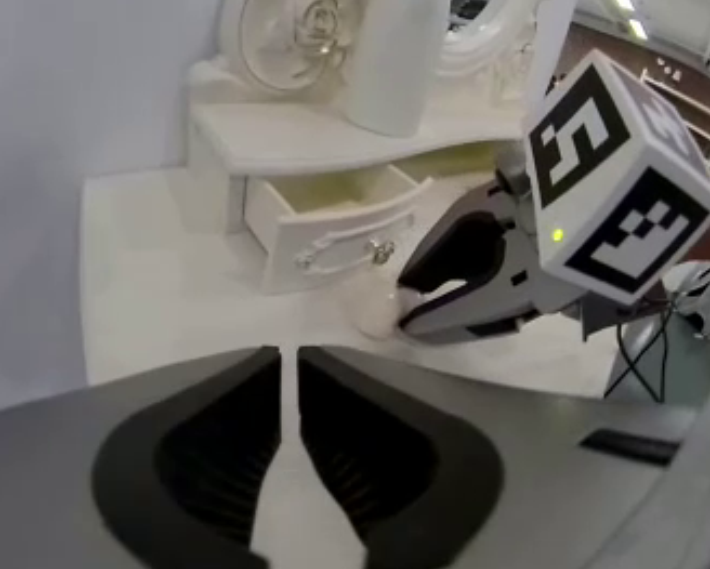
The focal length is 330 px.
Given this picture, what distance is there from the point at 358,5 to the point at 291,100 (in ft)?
0.443

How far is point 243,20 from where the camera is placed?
221mm

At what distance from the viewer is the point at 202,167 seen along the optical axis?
28.4 cm

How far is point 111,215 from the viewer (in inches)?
9.96

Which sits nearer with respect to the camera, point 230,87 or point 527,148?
point 527,148

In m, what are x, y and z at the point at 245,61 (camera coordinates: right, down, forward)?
(-0.100, -0.215, 0.253)

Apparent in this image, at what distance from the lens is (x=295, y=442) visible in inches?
7.73

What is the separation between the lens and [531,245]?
7.34 inches

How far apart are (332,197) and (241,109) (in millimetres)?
136

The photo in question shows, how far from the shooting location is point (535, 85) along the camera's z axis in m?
0.665

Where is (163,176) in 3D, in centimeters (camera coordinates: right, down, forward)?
(-21.4, -11.4, 31.0)

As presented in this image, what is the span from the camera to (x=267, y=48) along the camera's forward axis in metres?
0.258

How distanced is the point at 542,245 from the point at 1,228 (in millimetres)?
482

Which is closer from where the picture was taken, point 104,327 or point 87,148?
point 104,327

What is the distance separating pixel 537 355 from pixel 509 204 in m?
0.167

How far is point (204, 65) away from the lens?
0.818 feet

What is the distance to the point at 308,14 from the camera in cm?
24.7

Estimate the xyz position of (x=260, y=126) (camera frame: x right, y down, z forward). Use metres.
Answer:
(-0.083, -0.143, 0.264)

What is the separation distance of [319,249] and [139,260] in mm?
152

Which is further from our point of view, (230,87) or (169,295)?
(230,87)

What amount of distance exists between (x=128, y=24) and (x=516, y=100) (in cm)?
75.9
